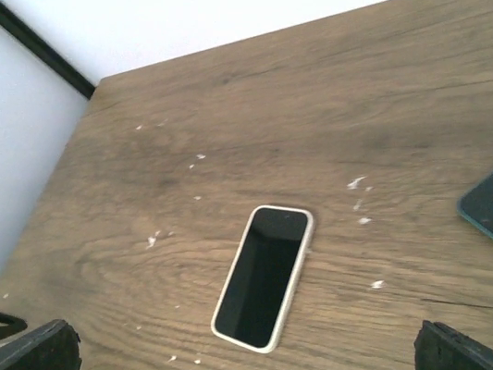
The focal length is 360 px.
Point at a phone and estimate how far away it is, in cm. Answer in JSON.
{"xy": [257, 292], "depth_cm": 36.9}
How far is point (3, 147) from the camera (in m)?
0.711
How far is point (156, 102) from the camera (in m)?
0.653
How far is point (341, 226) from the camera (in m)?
0.369
